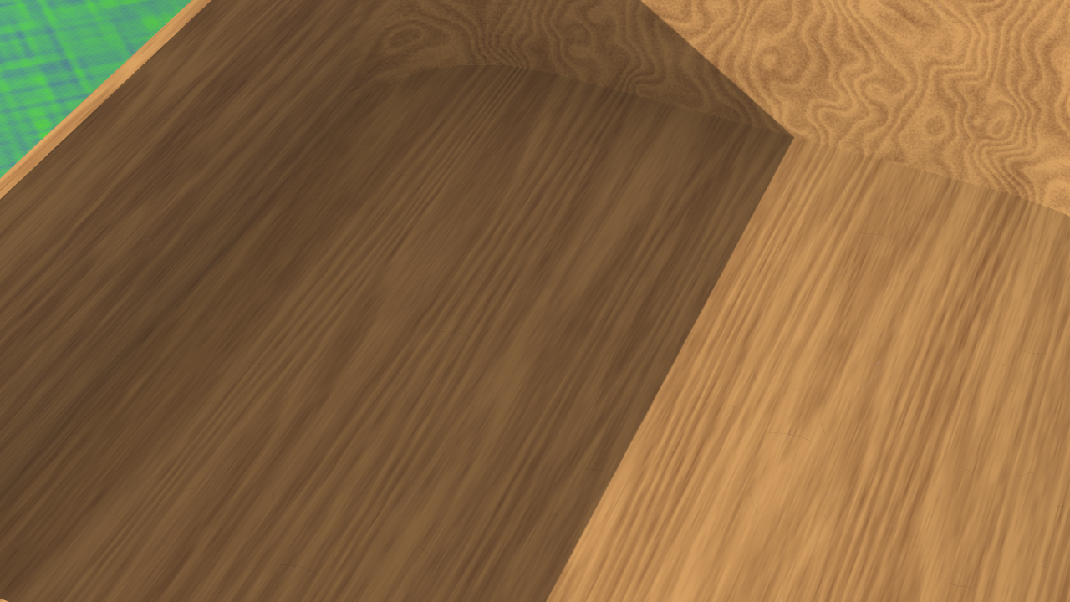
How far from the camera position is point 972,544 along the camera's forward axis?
35.2cm

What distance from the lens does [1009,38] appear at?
1.361 feet

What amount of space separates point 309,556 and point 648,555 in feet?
0.192

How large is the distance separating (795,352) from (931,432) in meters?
0.032

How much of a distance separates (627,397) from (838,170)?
92mm

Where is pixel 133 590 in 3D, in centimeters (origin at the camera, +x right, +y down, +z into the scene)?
(-6.7, 4.8, 33.3)

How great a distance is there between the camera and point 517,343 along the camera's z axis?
0.388m

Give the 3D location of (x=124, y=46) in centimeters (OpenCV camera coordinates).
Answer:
(-9.6, -6.0, 46.8)

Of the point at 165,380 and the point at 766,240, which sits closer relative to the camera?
the point at 165,380

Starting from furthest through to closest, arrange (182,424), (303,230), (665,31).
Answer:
(665,31) → (303,230) → (182,424)

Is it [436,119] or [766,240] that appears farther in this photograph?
[436,119]

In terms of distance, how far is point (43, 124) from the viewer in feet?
1.447

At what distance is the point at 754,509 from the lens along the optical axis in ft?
1.168

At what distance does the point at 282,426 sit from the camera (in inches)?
14.39

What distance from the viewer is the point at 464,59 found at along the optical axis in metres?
0.463

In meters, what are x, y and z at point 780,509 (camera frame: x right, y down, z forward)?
(0.044, 0.037, 0.356)

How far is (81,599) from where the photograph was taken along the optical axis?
0.331m

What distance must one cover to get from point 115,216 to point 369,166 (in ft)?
0.283

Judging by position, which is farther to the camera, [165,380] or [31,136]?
[31,136]

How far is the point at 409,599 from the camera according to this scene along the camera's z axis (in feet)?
1.098

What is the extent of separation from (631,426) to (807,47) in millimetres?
109

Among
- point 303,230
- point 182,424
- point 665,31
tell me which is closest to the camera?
point 182,424
